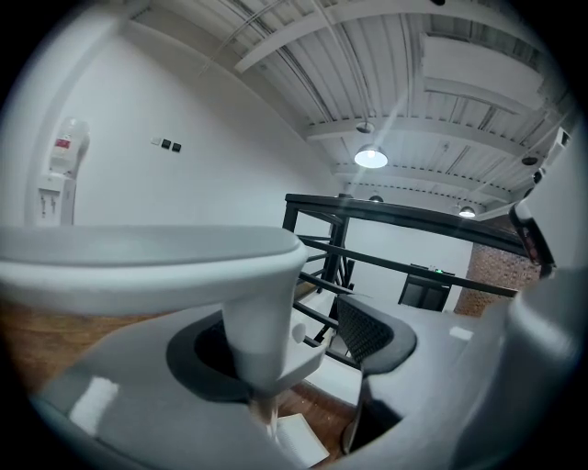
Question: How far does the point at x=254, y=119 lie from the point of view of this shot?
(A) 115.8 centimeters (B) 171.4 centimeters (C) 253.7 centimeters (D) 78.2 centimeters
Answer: B

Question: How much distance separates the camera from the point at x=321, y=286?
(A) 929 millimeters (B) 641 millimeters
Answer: B

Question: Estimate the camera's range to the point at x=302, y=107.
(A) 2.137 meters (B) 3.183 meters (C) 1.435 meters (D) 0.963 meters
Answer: A

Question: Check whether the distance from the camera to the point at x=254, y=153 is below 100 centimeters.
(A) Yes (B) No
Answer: B

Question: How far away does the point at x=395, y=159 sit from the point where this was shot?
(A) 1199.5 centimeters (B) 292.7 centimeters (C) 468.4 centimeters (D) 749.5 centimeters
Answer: B

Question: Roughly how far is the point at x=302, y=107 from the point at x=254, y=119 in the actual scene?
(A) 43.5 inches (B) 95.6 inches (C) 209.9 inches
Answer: A

